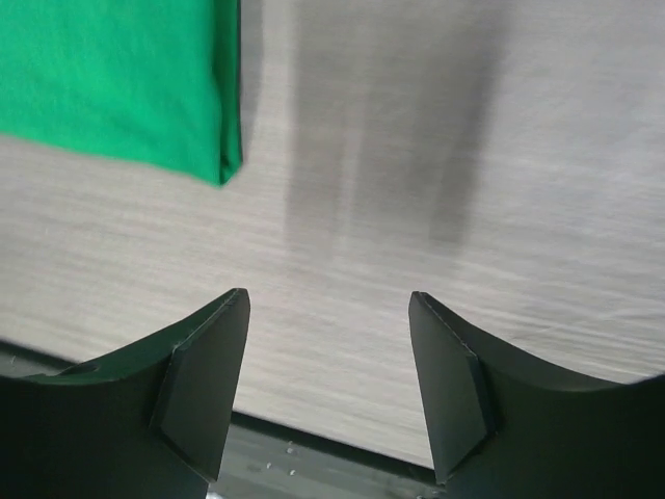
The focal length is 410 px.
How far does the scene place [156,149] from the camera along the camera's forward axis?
0.567ft

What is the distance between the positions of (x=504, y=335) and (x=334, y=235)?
0.090m

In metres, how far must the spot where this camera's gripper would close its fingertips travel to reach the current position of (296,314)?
0.067

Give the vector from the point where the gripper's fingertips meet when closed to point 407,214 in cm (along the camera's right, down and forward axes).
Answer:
(3.3, -3.2, 1.6)

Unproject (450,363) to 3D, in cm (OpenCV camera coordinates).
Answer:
(2.8, 2.7, 9.7)

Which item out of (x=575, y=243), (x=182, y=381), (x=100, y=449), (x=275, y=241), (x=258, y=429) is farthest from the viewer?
(x=258, y=429)

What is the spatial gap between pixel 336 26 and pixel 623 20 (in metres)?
0.085

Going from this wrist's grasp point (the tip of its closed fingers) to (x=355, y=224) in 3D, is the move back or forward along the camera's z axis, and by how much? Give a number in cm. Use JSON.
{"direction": "forward", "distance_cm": 2.5}

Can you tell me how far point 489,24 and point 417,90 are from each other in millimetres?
29

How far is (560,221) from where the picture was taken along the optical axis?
151 millimetres

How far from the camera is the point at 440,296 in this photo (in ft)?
0.600

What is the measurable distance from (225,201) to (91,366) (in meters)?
0.118

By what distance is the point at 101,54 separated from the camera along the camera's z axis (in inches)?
6.22

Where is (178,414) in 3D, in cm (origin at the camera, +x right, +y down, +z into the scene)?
(-3.2, 3.4, 8.3)

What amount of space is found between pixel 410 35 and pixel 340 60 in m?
0.025

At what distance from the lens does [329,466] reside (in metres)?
0.280

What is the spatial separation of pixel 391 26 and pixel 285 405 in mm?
219

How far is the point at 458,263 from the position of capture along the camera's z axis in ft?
0.563

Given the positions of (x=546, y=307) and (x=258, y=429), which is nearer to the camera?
(x=546, y=307)

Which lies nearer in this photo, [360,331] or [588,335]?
[588,335]

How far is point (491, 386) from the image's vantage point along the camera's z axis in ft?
0.237

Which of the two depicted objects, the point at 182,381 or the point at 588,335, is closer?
the point at 182,381

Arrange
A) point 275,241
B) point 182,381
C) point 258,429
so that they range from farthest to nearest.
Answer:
1. point 258,429
2. point 275,241
3. point 182,381

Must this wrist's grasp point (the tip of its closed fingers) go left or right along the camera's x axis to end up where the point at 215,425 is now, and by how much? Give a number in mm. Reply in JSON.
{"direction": "left", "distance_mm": 29}

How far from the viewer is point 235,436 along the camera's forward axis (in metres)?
0.291

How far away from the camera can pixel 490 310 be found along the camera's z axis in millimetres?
180

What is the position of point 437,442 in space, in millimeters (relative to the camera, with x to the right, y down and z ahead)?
(28, 52, 108)
